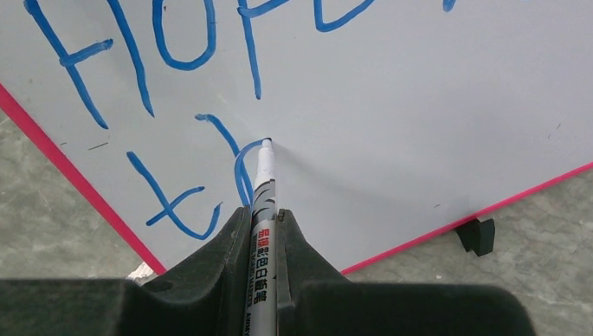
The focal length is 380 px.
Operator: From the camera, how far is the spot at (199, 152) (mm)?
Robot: 174 mm.
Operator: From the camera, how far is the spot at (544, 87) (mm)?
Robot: 230 mm.
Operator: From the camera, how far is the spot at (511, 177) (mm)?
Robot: 281 mm.
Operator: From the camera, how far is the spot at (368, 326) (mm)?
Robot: 32 mm.
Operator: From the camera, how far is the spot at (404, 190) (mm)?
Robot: 248 mm.
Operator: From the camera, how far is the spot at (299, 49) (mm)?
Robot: 159 mm.
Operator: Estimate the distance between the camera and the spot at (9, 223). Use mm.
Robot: 306 mm.
